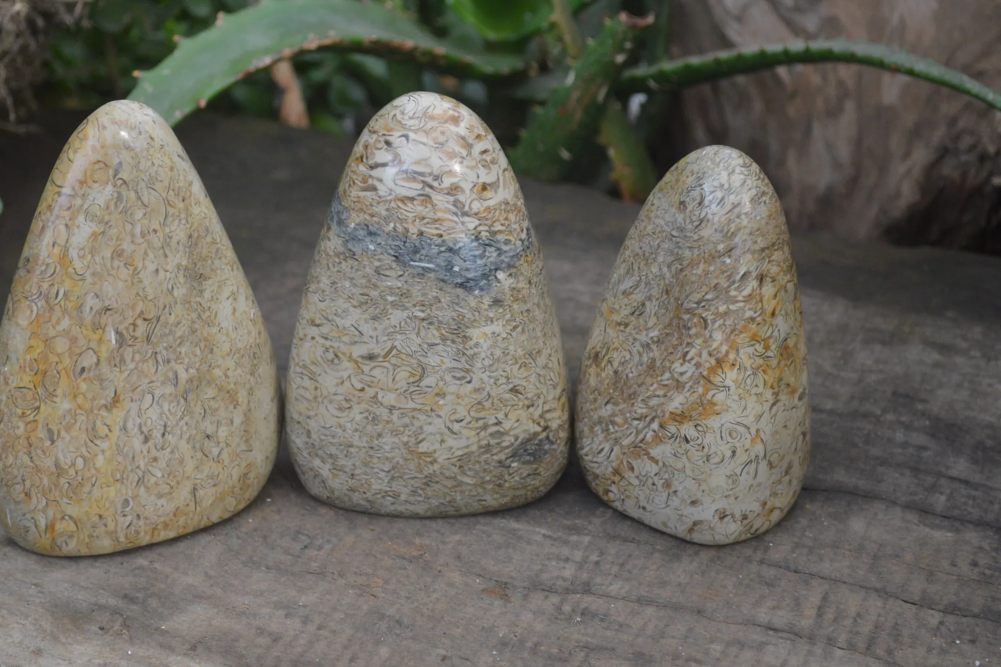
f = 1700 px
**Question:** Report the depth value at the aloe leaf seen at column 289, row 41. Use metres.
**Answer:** In this image, the depth of the aloe leaf seen at column 289, row 41 is roughly 0.666 metres.

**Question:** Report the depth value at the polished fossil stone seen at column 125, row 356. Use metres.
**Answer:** In this image, the depth of the polished fossil stone seen at column 125, row 356 is roughly 0.526 metres.

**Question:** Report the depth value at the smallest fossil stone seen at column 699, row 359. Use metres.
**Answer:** In this image, the depth of the smallest fossil stone seen at column 699, row 359 is roughly 0.529 metres.

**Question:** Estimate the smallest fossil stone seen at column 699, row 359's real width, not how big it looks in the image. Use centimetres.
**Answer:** Width-wise, the smallest fossil stone seen at column 699, row 359 comes in at 6.9 centimetres.

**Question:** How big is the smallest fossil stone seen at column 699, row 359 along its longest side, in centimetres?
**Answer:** In real life, the smallest fossil stone seen at column 699, row 359 is about 12.2 centimetres long.

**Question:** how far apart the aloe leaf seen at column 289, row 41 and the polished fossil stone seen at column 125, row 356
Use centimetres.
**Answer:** Between the aloe leaf seen at column 289, row 41 and the polished fossil stone seen at column 125, row 356, the distance is 18.6 centimetres.

